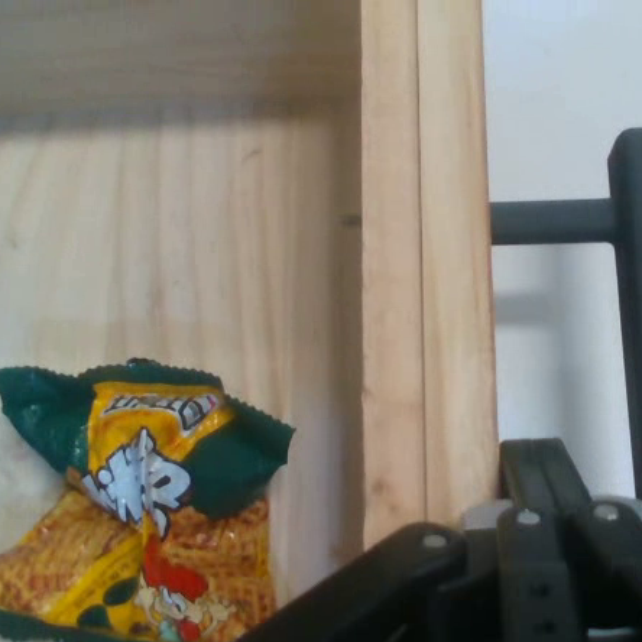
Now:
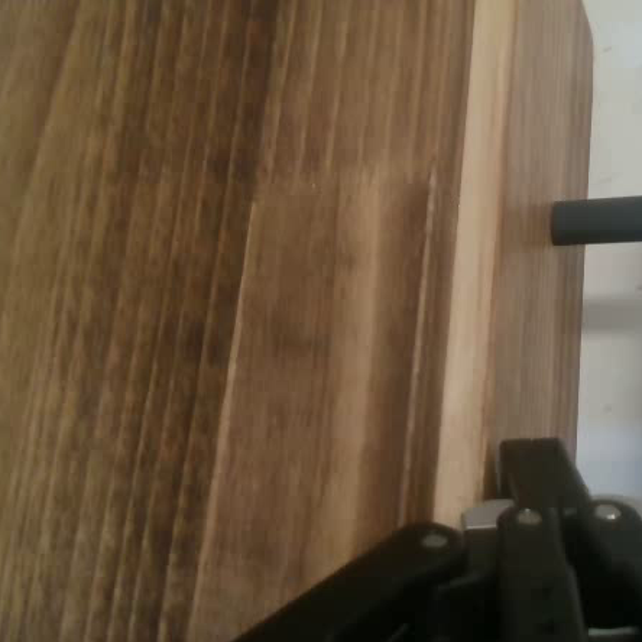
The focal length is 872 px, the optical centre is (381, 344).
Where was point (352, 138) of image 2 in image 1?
out of view
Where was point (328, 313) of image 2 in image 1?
out of view
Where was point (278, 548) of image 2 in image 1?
out of view
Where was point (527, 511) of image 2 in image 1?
on the gripper
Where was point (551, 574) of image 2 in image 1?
on the gripper
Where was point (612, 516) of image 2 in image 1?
on the gripper
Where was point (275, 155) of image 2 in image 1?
out of view
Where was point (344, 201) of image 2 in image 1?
out of view
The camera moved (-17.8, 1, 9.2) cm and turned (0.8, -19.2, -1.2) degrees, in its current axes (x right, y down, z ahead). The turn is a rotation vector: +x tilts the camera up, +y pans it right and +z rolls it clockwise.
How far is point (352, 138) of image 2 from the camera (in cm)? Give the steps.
In image 1: out of view, so can't triangulate
Depth by eye ≈ 21.2 cm
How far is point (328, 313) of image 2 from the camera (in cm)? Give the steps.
In image 1: out of view, so can't triangulate
Depth by eye ≈ 20.1 cm
